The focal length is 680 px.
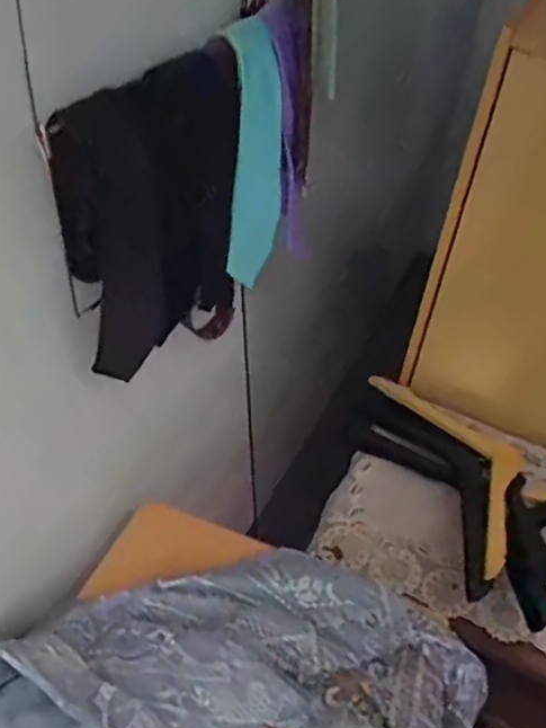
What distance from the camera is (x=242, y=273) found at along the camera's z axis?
832mm

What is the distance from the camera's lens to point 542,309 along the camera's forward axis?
1312 mm

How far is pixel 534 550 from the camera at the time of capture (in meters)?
0.840

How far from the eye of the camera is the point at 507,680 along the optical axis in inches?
33.42

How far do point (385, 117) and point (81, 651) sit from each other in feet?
3.292

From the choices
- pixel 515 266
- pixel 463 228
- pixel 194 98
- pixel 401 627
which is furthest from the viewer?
pixel 515 266

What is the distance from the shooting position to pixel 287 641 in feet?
2.312

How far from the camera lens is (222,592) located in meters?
0.740

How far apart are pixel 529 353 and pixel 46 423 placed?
103.8 cm

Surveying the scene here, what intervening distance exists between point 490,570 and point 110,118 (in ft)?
2.105

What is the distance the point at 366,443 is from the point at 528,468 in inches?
9.84

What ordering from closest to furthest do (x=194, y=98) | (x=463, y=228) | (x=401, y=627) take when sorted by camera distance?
(x=194, y=98) → (x=401, y=627) → (x=463, y=228)

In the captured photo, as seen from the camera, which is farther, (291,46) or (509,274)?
(509,274)

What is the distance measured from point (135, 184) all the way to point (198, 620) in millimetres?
444

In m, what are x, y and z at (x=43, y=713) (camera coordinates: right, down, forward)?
(-0.207, 0.316, 0.609)

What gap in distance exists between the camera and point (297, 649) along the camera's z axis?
0.698 meters

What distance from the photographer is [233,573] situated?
29.91 inches

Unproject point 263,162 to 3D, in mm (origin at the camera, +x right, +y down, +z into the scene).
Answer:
(-9, -217, 746)

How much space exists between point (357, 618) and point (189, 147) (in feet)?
1.683

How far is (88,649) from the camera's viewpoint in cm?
65.8

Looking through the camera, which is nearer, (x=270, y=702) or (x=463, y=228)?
(x=270, y=702)

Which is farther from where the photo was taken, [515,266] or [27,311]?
[515,266]

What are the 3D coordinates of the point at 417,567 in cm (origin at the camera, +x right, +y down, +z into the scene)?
(19.2, 27.0, 88.7)
